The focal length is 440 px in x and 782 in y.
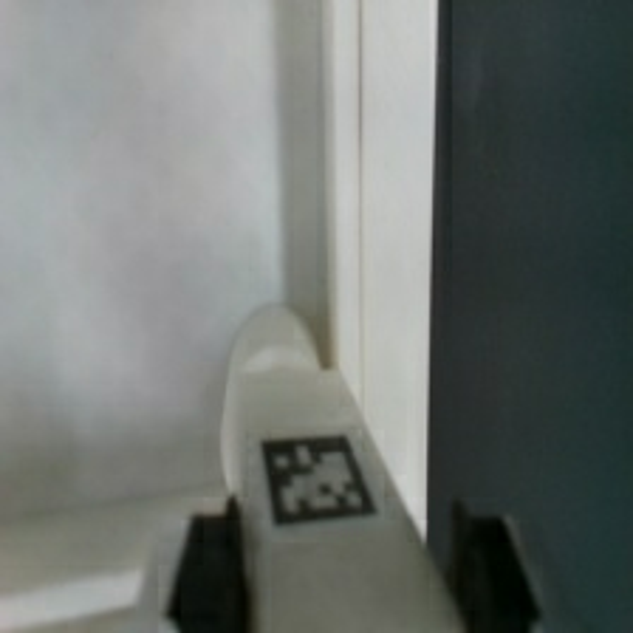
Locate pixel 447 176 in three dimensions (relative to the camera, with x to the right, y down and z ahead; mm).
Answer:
(45, -27, 160)

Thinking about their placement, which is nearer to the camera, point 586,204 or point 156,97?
point 156,97

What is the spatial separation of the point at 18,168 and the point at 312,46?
9.4 centimetres

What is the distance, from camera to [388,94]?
127 mm

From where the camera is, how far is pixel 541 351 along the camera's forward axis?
0.573ft

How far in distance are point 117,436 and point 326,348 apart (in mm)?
74

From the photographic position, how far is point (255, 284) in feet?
0.505

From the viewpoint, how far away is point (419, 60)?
12.7cm

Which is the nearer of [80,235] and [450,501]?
[80,235]

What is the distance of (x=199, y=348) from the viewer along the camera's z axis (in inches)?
6.09

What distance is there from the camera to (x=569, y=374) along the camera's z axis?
178mm

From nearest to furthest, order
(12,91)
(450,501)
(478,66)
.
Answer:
(12,91)
(478,66)
(450,501)

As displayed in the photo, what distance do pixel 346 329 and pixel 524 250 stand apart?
78 mm

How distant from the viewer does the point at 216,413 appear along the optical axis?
6.25 inches

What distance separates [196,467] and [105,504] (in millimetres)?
32

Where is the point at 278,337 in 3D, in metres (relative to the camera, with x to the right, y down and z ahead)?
(-0.014, 0.005, 0.142)

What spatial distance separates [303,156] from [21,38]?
3.42 inches

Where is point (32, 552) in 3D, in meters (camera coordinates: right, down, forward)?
(-0.097, 0.046, 0.151)

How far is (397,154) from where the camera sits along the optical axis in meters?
0.129

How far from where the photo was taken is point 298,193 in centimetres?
15.1

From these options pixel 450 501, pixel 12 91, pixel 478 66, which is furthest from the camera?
pixel 450 501

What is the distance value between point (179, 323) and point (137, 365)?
1.7cm

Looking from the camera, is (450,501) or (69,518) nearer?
(69,518)
